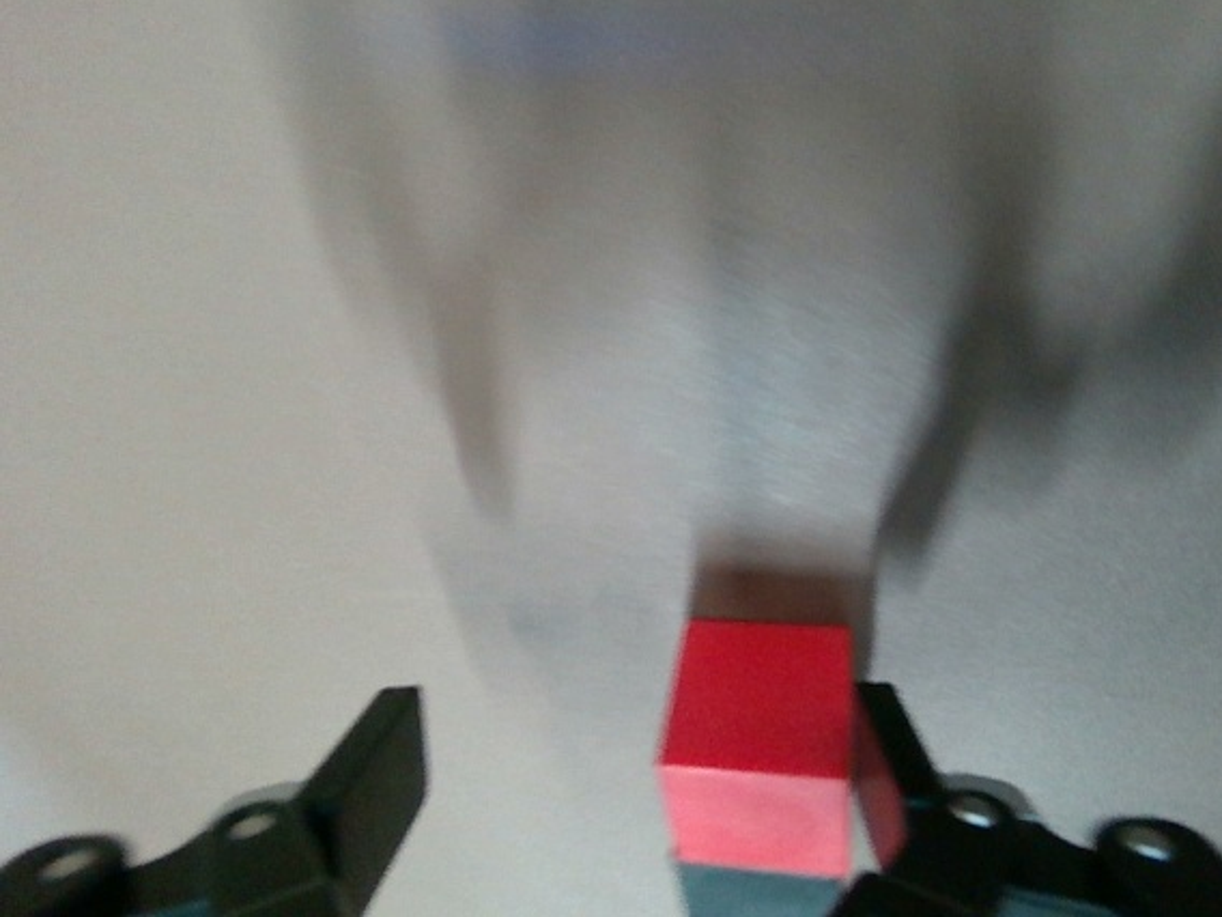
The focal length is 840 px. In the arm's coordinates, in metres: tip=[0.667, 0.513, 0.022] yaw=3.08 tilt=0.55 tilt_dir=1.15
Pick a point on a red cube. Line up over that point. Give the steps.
Red cube: pixel (758, 745)
Spot straight below the gripper: (669, 601)
Error right in the picture ≈ 0.025 m
Error up in the picture ≈ 0.007 m (measured parallel to the ground, though from here the point appears below the landing spot)
Picture right, in the arm's axes = (cos(yaw), sin(yaw)) = (cos(3.08), sin(3.08)) = (-0.998, 0.062)
Picture up, in the arm's axes = (-sin(yaw), cos(yaw)) = (-0.062, -0.998)
Move = error right * picture right + error up * picture up = 0.025 * (-0.998, 0.062) + 0.007 * (-0.062, -0.998) = (-0.025, -0.005) m
Goal = tip + move = (0.667, 0.513) + (-0.025, -0.005) = (0.642, 0.508) m
Distance to move = sqrt((-0.025)^2 + (-0.005)^2) = 0.025 m
Lined up already (within 0.02 m)? 0.025 >= 0.02, so no
